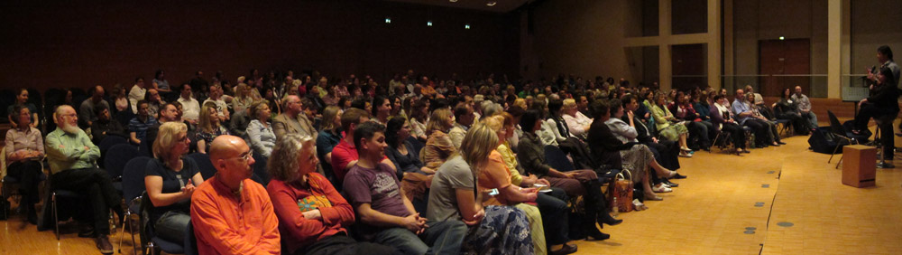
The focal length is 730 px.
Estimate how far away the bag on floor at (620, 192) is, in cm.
651.6
